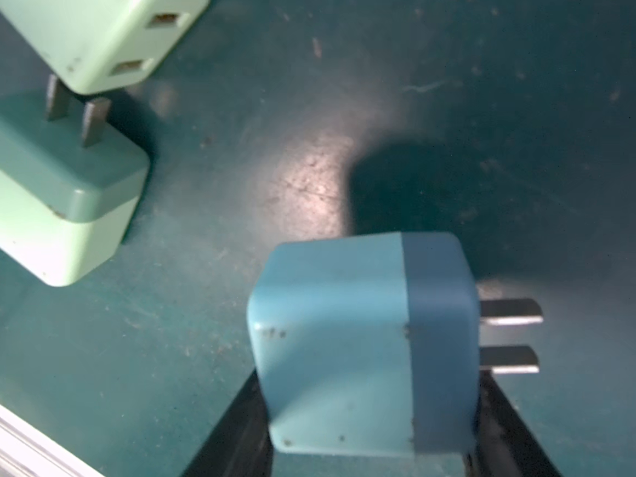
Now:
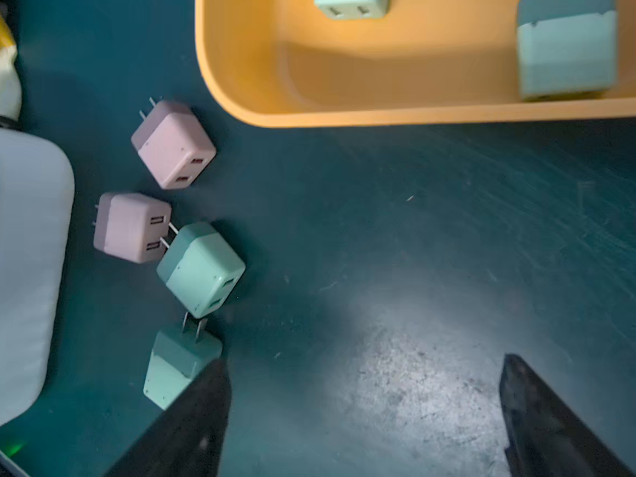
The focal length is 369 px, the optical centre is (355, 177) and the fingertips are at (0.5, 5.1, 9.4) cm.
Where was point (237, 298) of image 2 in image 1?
[187, 69]
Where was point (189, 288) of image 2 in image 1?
[45, 4]
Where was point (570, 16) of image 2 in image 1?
out of view
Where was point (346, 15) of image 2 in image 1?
out of view
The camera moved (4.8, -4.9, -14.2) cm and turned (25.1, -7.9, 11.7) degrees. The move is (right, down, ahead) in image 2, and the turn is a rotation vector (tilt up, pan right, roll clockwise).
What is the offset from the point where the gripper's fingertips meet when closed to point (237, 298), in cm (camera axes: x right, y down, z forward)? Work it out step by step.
Match in image 1: (187, 69)
Lens distortion: small, but non-square pixels can throw off triangulation
Depth ~ 26.0 cm
Right of the camera ~ -8.3 cm
Down from the camera ~ 7.9 cm
From the fingertips = (right, down, depth) - fingertips = (-8.3, 7.9, 26.0) - (0.5, 5.1, 9.4) = (-8.8, 2.8, 16.6) cm
If I closed now, would that point be between the fingertips? no
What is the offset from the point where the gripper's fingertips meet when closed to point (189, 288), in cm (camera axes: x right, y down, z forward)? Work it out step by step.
Match in image 1: (45, 4)
Lens distortion: small
With the camera's turn undone = (45, 4) rotated by (-25.1, 7.9, -11.7) degrees = (130, 234)
Shift in x = 130 - 189 = -59 px
Pixels from centre = 130 - 355 = -225 px
Depth = (focal length * move right - pixels from centre * move ahead) / shift = (369 * 4.8 - (-225) * (-14.2)) / (-59) = (1771.2 - 3195) / (-59) = -1423.8 / (-59) = 24.1 cm
Right of the camera ~ -10.9 cm
Down from the camera ~ 6.8 cm
From the fingertips = (right, down, depth) - fingertips = (-10.9, 6.8, 24.1) - (0.5, 5.1, 9.4) = (-11.4, 1.7, 14.7) cm
If I closed now, would that point be between the fingertips? no
